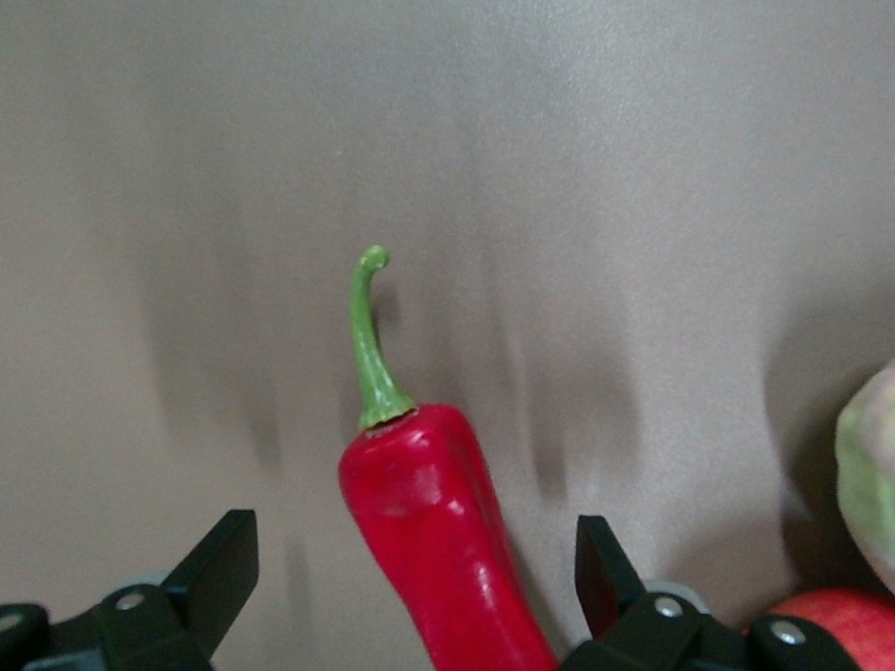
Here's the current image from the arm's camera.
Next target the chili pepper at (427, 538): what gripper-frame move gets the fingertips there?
right: 0.4 centimeters / up: 1.4 centimeters / back: 2.5 centimeters
